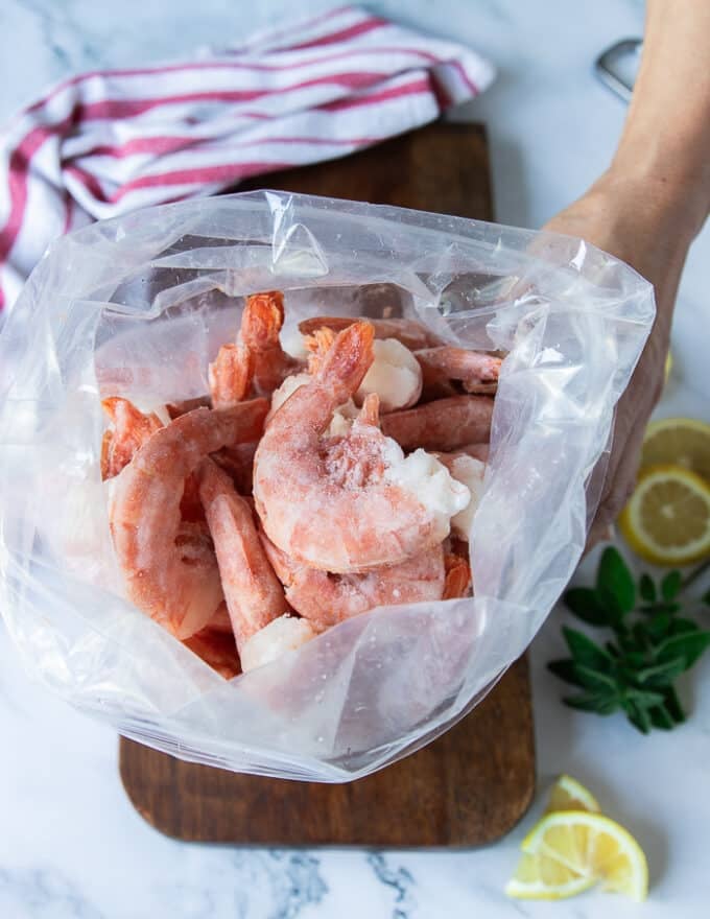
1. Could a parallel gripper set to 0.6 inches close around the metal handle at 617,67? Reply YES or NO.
NO
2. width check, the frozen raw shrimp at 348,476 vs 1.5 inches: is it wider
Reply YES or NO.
YES
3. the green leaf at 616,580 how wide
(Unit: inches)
0.7
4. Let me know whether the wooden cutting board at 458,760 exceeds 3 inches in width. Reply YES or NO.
YES
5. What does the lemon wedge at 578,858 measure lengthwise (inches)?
2.3
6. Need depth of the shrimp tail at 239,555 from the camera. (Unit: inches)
24.0
